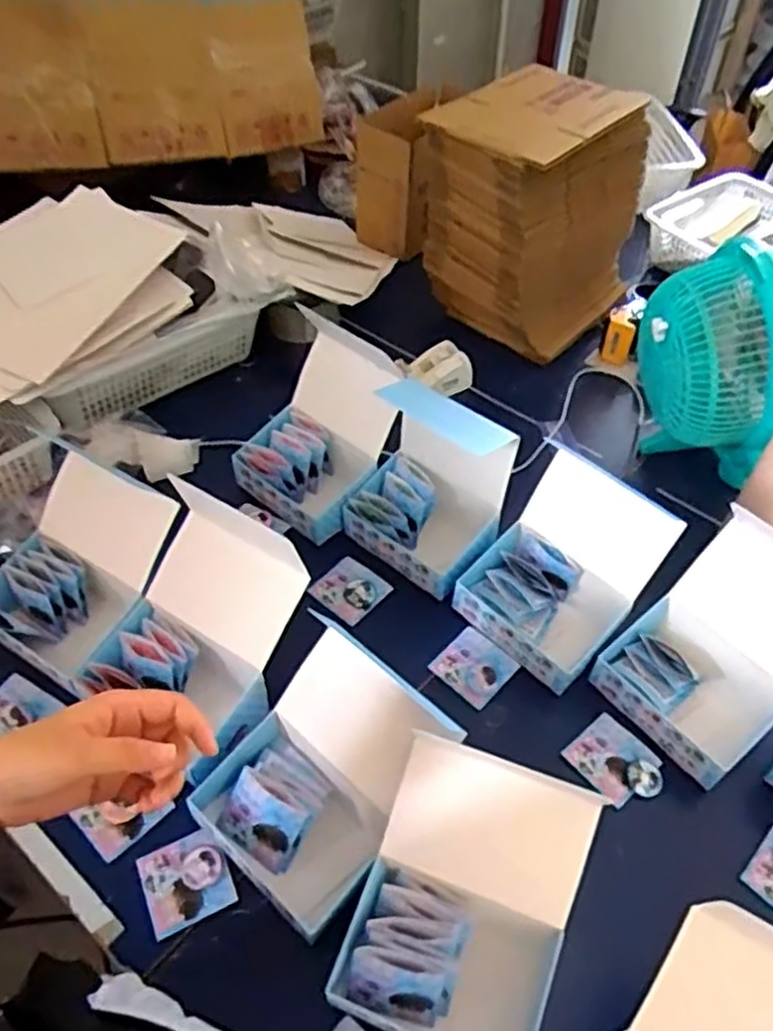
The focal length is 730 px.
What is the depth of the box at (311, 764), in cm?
58.3
